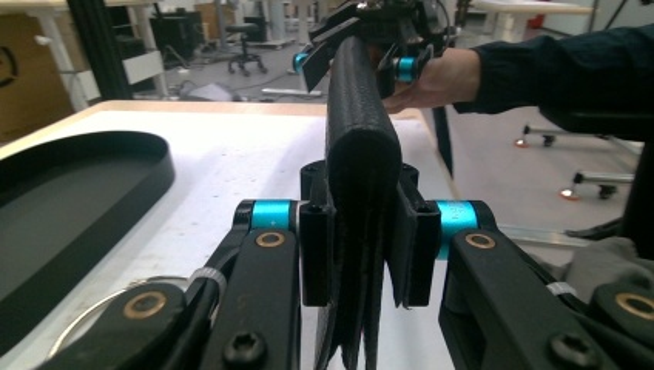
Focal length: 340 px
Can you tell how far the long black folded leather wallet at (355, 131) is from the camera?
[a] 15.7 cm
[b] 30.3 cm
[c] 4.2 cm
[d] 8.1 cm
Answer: [d] 8.1 cm
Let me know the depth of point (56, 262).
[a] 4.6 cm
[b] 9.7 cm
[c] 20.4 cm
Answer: [c] 20.4 cm
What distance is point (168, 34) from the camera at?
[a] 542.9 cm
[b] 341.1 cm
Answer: [b] 341.1 cm
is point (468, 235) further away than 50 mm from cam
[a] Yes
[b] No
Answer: [a] Yes
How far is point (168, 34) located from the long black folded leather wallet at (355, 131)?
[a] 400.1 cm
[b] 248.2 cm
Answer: [a] 400.1 cm
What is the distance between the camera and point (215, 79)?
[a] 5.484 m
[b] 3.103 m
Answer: [b] 3.103 m
